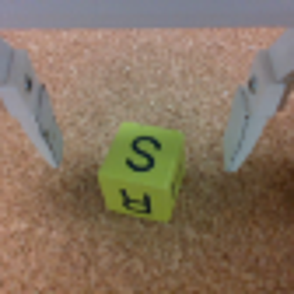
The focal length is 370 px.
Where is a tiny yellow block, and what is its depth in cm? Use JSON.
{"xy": [141, 173], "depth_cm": 16.8}
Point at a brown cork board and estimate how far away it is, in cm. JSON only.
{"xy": [225, 232], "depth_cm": 18.5}
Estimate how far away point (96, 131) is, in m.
0.232
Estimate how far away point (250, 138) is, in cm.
16.1
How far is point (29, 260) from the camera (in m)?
0.181
